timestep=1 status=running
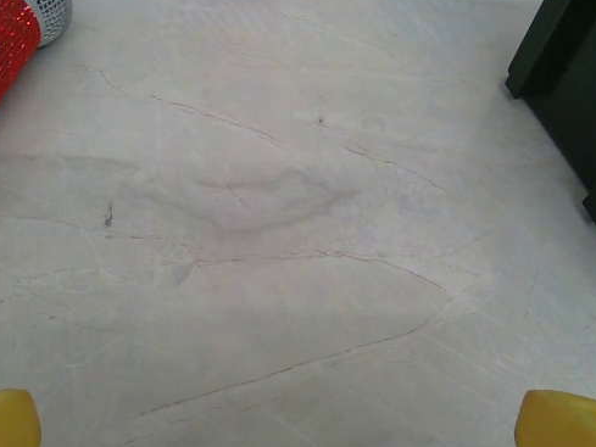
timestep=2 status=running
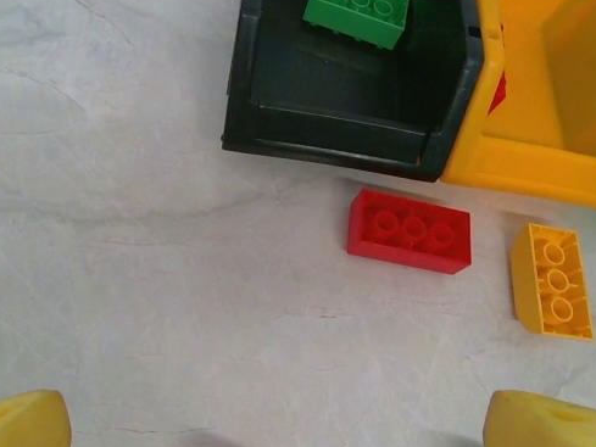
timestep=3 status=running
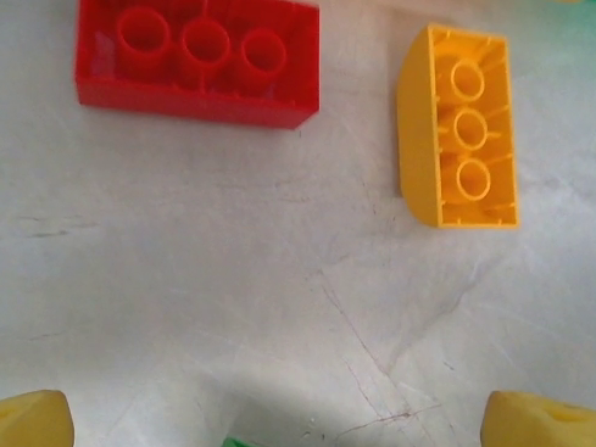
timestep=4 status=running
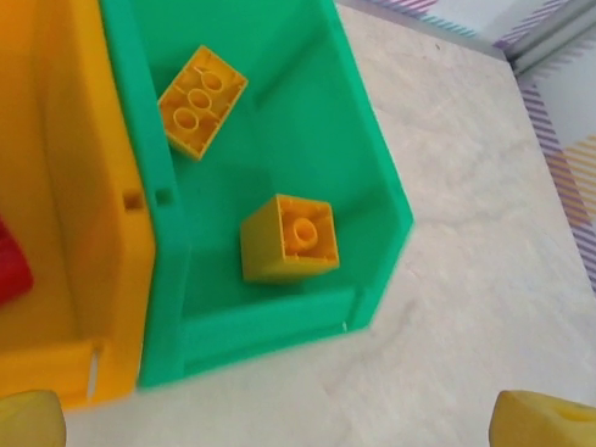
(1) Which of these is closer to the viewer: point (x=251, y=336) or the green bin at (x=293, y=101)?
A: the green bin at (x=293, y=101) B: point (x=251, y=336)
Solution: B: point (x=251, y=336)
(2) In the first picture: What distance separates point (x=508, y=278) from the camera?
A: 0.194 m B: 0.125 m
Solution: A: 0.194 m
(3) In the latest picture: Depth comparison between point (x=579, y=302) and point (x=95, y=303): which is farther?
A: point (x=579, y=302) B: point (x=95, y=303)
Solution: A: point (x=579, y=302)
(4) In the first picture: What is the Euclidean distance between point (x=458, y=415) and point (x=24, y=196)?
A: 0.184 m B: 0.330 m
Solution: A: 0.184 m
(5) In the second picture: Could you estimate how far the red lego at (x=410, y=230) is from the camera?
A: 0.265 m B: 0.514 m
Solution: A: 0.265 m
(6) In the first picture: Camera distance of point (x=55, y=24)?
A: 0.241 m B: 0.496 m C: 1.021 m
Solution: A: 0.241 m
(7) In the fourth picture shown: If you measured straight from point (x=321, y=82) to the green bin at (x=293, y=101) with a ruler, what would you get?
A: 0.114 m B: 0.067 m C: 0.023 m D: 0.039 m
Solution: C: 0.023 m
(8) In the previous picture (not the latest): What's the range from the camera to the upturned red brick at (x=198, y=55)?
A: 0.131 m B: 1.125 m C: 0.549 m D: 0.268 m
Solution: A: 0.131 m
